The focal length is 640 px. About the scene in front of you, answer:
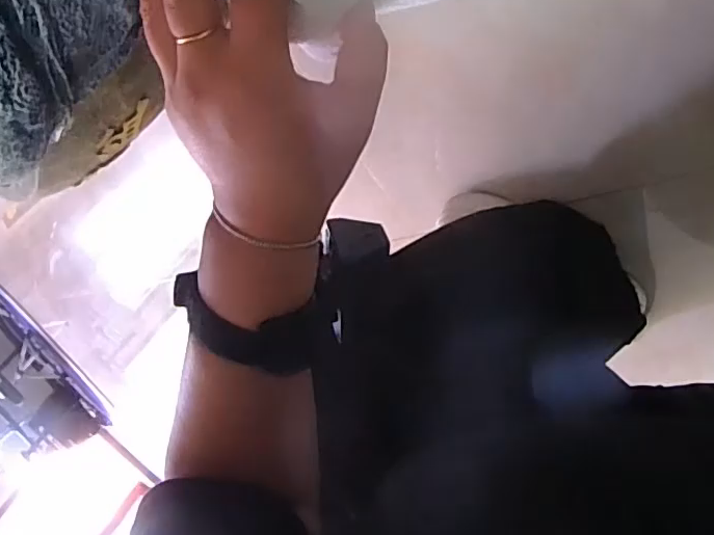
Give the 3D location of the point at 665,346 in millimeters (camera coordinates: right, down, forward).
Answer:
(392, 117, 762)

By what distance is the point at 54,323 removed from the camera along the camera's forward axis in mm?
4019

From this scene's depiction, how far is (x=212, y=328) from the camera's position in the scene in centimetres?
31.1

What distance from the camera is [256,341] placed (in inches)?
12.21

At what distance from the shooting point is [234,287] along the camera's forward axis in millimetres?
293

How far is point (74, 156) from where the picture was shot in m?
0.55

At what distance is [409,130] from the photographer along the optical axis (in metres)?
0.76

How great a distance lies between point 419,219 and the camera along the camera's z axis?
31.44 inches

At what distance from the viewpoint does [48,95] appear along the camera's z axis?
0.37m

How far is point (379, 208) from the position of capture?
82.8 centimetres

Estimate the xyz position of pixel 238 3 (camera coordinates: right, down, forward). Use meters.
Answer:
(-0.046, -0.093, 0.216)
